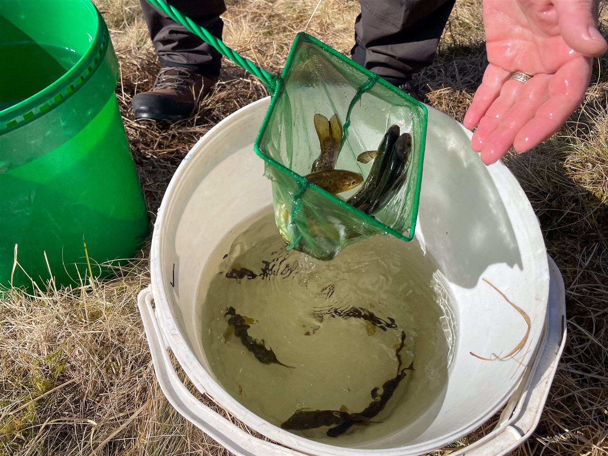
[request] Depth of the hiking boot located at (172, 95) from the viewer (millimeters)?
[reply] Approximately 925 millimeters.
